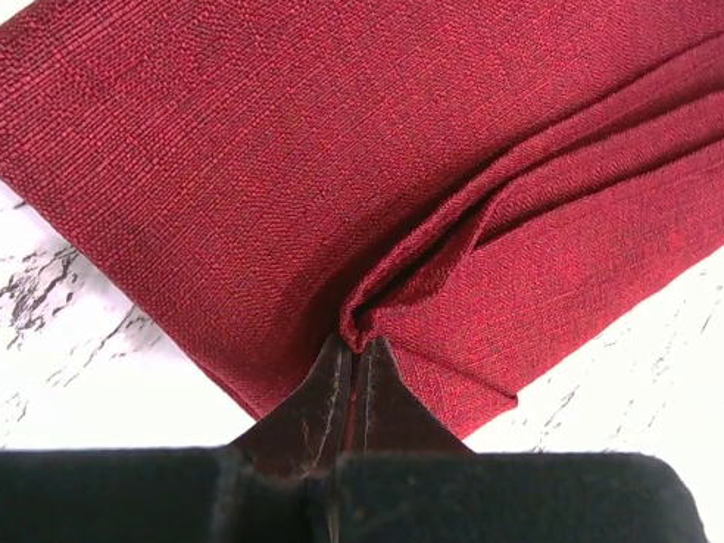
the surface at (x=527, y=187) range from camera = 178 millimetres
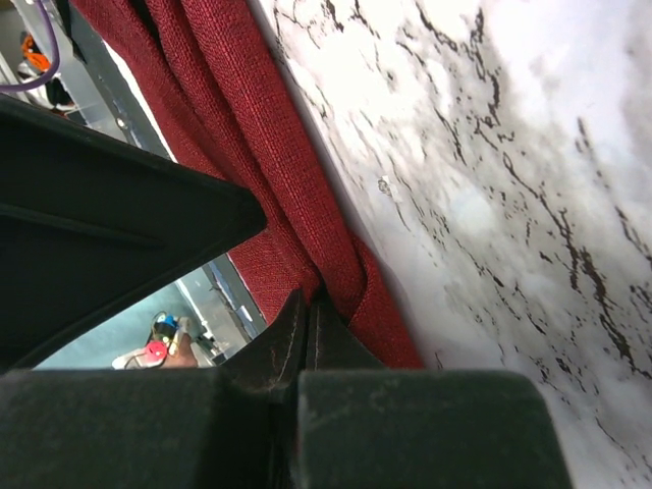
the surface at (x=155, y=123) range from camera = 271 millimetres
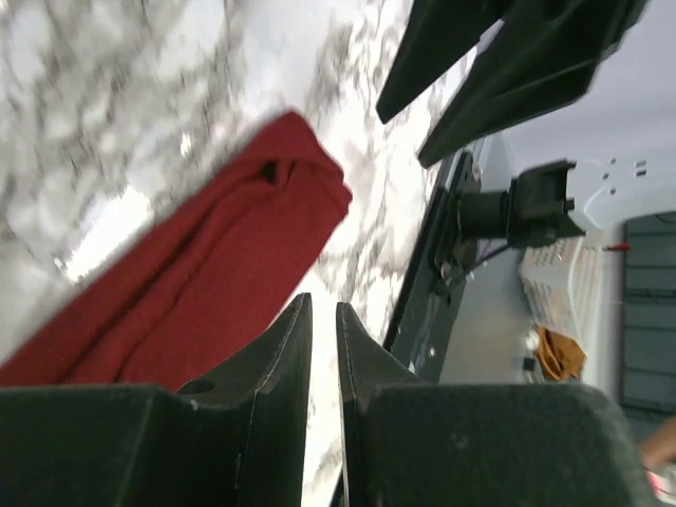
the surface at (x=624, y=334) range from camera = 2133 millimetres
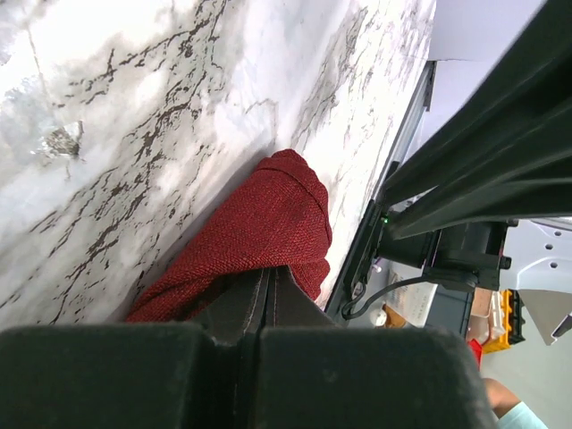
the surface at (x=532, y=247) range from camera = 336 millimetres
